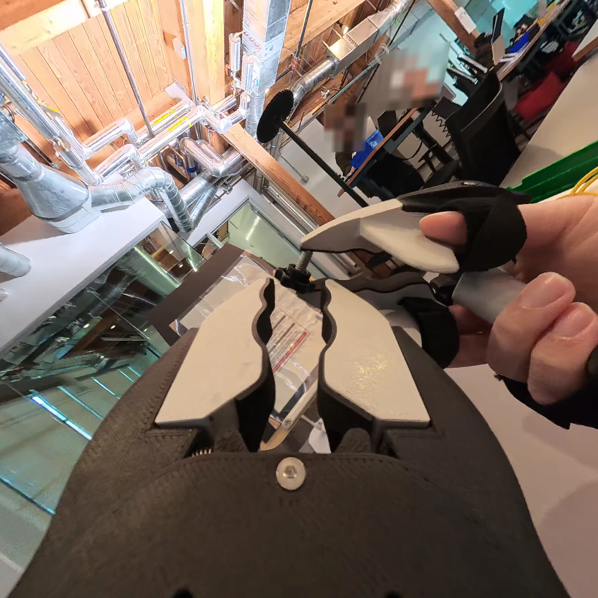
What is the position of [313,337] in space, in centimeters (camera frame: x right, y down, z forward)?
(3.0, 8.2, 52.8)

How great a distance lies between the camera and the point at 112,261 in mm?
2534

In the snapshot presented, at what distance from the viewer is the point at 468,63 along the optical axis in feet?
8.047

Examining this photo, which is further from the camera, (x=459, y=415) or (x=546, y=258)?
(x=546, y=258)

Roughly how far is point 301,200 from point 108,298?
3.300 meters

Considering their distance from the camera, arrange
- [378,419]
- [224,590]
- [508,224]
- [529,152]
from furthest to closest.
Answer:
1. [529,152]
2. [508,224]
3. [378,419]
4. [224,590]

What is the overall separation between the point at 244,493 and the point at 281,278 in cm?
10.4

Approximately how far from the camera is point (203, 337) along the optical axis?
88mm

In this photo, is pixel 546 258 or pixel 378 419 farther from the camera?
pixel 546 258

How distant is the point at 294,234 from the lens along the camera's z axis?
14.618ft

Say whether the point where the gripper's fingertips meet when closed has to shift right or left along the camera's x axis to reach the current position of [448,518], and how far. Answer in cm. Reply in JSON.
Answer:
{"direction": "right", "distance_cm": 2.7}

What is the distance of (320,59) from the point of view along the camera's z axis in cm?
434.2

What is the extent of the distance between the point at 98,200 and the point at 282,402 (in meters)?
2.850

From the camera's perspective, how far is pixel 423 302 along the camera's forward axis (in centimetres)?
15.0

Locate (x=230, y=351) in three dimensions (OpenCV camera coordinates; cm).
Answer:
(-2.2, 1.7, 8.2)

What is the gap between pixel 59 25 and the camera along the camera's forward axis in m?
1.590

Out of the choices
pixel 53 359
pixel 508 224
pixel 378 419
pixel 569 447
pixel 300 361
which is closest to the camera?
pixel 378 419

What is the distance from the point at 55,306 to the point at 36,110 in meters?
1.630

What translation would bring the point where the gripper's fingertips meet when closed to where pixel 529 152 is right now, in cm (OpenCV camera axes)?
(86.3, -54.0, 79.5)

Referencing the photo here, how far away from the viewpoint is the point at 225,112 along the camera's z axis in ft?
9.882

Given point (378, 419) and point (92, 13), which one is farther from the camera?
point (92, 13)

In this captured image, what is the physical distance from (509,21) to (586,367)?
699.8cm

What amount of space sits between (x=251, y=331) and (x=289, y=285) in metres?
0.051

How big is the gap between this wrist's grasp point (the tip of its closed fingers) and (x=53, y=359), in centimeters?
508.5

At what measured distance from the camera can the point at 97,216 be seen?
2463mm

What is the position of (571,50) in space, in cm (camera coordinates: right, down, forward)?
(361.8, -329.2, 332.5)

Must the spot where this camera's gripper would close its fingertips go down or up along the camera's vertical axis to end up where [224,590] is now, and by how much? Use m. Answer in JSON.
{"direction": "down", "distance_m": 0.051}
